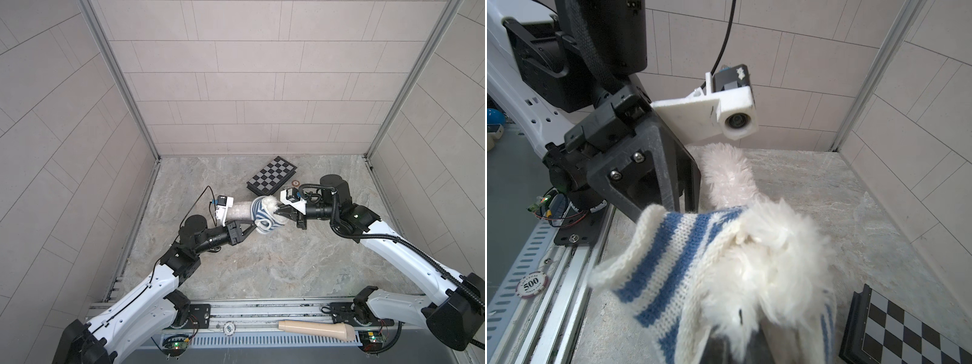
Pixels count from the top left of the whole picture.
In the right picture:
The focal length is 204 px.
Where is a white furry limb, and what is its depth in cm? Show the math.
Location: (727, 170)
Edges: (705, 181), (751, 167)
Apparent span = √((751 - 705)² + (181 - 167)²) = 48 px
Real span ≈ 4.1 cm
Depth = focal length · real span / apparent span = 204 · 4.1 / 48 = 17.4 cm
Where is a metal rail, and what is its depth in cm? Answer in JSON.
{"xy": [554, 284], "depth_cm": 34.7}
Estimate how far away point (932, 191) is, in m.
0.50
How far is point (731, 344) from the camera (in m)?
0.07
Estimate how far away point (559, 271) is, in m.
0.36
